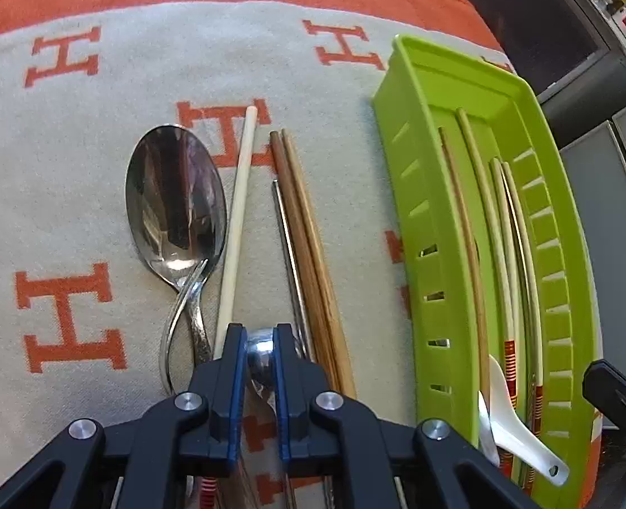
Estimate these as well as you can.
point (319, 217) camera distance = 16 cm
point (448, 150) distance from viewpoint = 20 cm
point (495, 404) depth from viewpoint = 16 cm
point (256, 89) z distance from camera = 17 cm
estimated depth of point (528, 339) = 19 cm
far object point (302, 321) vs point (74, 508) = point (302, 321)
